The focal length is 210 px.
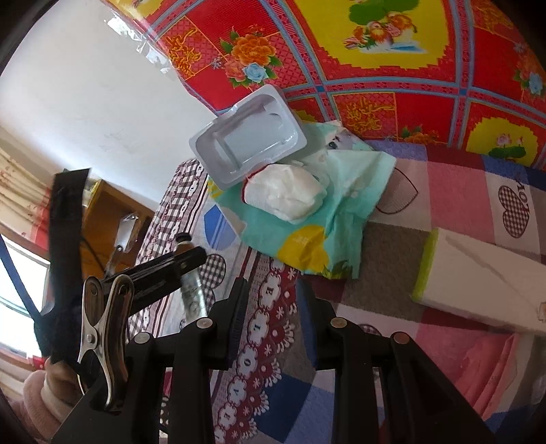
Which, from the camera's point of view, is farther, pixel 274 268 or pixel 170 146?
pixel 170 146

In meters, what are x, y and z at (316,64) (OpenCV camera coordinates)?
(0.040, -0.152, 0.148)

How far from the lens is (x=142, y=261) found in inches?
13.46

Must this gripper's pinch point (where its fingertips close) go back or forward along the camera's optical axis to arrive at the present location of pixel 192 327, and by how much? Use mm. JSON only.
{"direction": "back", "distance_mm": 55}

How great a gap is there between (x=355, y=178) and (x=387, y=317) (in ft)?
0.376

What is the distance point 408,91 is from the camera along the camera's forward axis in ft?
0.444

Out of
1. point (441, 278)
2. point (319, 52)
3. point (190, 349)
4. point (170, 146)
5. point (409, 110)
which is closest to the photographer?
point (190, 349)

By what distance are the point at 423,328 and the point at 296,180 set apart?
0.164 m

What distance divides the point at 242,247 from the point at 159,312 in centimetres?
17.2

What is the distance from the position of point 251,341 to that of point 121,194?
116.6 cm

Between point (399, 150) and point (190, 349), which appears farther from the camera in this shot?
point (399, 150)

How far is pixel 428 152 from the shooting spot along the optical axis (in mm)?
172

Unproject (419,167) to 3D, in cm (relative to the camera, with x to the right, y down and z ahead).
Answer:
(15.1, -6.4, 17.3)

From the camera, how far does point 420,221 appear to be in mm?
157

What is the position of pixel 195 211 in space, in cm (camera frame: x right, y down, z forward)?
(-12.1, -2.8, 30.9)

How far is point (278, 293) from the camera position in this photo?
0.197 metres

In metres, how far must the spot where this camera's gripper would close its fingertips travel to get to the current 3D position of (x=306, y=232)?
0.068

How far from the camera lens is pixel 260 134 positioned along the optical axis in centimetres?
21.6

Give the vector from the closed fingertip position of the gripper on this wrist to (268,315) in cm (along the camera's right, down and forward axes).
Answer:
(-0.6, 4.7, 6.3)

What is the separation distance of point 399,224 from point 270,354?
17.0cm

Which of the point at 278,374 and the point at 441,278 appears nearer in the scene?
the point at 441,278

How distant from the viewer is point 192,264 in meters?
0.195

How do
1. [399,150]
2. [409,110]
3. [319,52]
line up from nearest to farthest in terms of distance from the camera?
1. [319,52]
2. [409,110]
3. [399,150]

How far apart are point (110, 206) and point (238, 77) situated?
1485 mm

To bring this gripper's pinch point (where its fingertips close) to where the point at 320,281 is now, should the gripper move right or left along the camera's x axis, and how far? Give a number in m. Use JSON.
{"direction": "right", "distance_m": 0.041}

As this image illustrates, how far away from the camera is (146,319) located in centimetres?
27.5

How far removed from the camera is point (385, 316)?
14.4 centimetres
